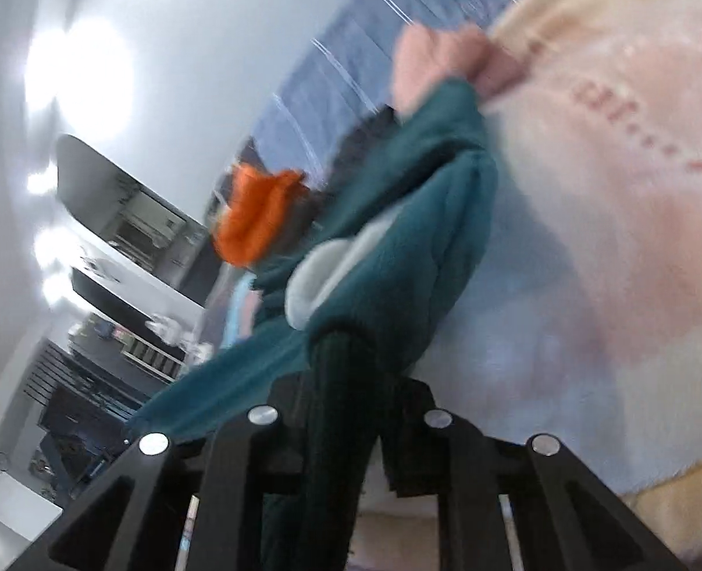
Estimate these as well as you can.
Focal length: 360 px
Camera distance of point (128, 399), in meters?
roughly 3.85 m
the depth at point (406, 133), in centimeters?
roughly 40 cm
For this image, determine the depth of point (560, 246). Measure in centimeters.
roughly 22 cm
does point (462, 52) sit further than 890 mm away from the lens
no
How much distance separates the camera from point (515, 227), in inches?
roughly 11 in
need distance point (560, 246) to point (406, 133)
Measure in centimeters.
roughly 25 cm
